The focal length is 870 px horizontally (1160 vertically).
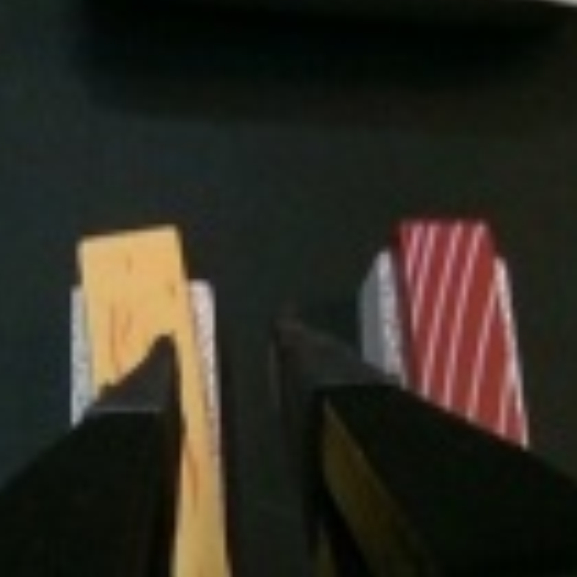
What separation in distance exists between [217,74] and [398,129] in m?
0.057

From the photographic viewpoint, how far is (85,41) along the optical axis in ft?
0.834

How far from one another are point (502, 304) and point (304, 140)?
0.226 feet

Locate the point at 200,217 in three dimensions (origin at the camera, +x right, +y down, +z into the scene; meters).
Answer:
(-0.025, -0.015, 0.246)

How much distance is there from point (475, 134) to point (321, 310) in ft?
0.221

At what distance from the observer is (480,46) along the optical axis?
27.9 centimetres

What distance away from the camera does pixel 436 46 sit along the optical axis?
276 millimetres

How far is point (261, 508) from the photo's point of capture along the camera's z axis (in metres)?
0.226

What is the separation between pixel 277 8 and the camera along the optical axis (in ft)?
0.846

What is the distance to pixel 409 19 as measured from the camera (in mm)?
265

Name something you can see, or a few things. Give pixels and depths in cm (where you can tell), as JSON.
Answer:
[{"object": "egg sushi", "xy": [200, 557]}, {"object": "red-striped block", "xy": [458, 332], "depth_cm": 21.8}]

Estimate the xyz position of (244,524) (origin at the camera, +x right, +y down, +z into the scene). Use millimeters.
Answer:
(-12, 46, 224)

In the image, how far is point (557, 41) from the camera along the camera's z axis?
0.284 m

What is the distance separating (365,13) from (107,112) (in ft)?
0.265

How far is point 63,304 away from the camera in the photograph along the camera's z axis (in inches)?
9.10
